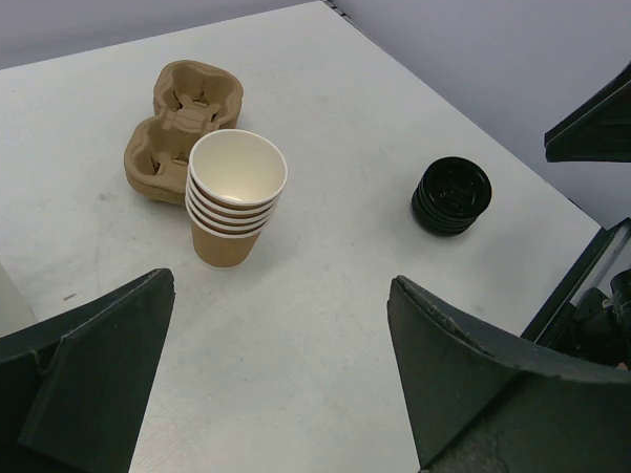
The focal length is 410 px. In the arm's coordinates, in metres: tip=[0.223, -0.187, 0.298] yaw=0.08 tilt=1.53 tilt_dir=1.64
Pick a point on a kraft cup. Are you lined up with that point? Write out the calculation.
Kraft cup: pixel (237, 169)
Spot straight below the gripper: (211, 434)
Gap right in the picture ≈ -0.013 m, after correcting for the viewing angle (in raw pixels, the point is right of the landing spot)
Gap up in the picture ≈ 0.220 m
Picture right, in the arm's axes = (cos(yaw), sin(yaw)) = (cos(0.08), sin(0.08)) = (0.997, 0.080)
Picture up, in the arm's axes = (-sin(yaw), cos(yaw)) = (-0.080, 0.997)
Move = gap right × picture right + gap up × picture up = -0.013 × (0.997, 0.080) + 0.220 × (-0.080, 0.997) = (-0.031, 0.218) m
Target = tip + move = (0.223, -0.187) + (-0.031, 0.218) = (0.192, 0.031) m
Distance to move = √((-0.031)² + 0.218²) = 0.220 m
Lined up (within 0.02 m)? 0.220 ≥ 0.02, so no
